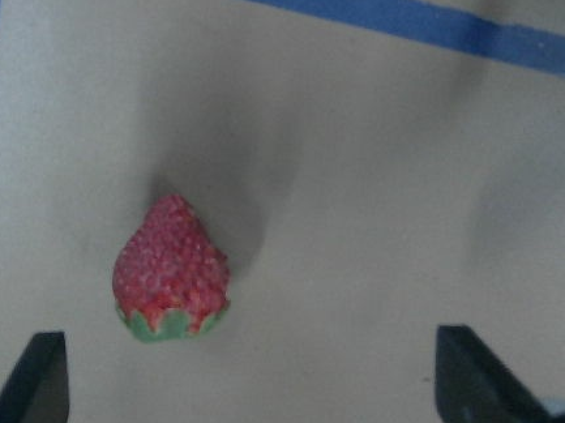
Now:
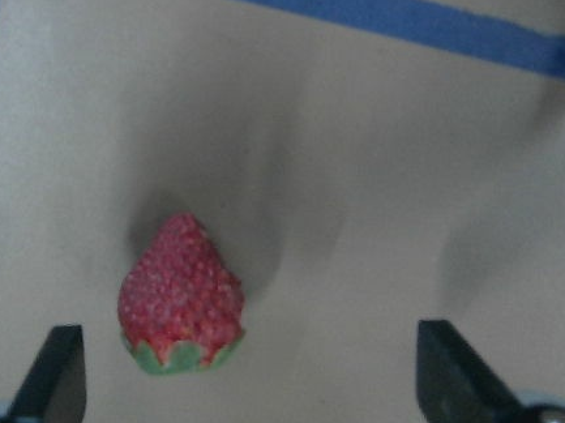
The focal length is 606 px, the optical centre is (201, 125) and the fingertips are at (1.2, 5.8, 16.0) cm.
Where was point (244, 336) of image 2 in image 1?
[229, 306]
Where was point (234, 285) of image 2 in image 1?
[220, 259]
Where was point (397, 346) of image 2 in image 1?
[374, 318]
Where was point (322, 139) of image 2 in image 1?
[301, 123]
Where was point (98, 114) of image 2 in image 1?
[93, 101]
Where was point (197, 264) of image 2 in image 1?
[186, 239]
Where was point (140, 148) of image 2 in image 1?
[132, 133]
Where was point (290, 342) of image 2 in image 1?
[273, 314]
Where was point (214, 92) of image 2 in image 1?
[200, 79]
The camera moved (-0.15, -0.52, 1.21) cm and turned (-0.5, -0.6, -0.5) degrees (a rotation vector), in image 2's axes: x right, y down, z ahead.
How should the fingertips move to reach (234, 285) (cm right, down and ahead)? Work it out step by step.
Match in image 1: (220, 259)
Lens distortion: small
With the camera's turn undone = (220, 259) rotated by (0.5, 0.6, 0.5) degrees = (225, 254)
Shift in y = 254 − 285 = -31 px
Pixels from centre = 254 − 125 = 129 px
Depth = (focal length × move down − pixels from centre × move ahead) ÷ shift = (606 × (-0.52) − 129 × 1.21) ÷ (-31) = (-315.12 − 156.09) ÷ (-31) = -471.21 ÷ (-31) = 15.2 cm
Right of the camera = (x − centre x) × depth ÷ focal length = (234 − 201) × 15.2 ÷ 606 = 0.8 cm
Down from the camera = (y − centre y) × depth ÷ focal length = (285 − 125) × 15.2 ÷ 606 = 4.0 cm
Offset = (right, down, depth) − fingertips = (0.8, 4.0, 15.2) − (1.2, 5.8, 16.0) = (-0.4, -1.8, -0.8) cm
Between the fingers? no
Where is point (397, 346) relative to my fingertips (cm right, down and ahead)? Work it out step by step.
Match in image 1: (374, 318)
Lens distortion: small
With the camera's turn undone = (374, 318) rotated by (0.5, 0.6, 0.5) degrees = (379, 314)
Shift in y = 314 − 346 = -32 px
Pixels from centre = 314 − 125 = 189 px
Depth = (focal length × move down − pixels from centre × move ahead) ÷ shift = (606 × (-0.52) − 189 × 1.21) ÷ (-32) = (-315.12 − 228.69) ÷ (-32) = -543.81 ÷ (-32) = 17.0 cm
Right of the camera = (x − centre x) × depth ÷ focal length = (397 − 201) × 17.0 ÷ 606 = 5.5 cm
Down from the camera = (y − centre y) × depth ÷ focal length = (346 − 125) × 17.0 ÷ 606 = 6.2 cm
Offset = (right, down, depth) − fingertips = (5.5, 6.2, 17.0) − (1.2, 5.8, 16.0) = (4.3, 0.4, 1.0) cm
Between the fingers? maybe
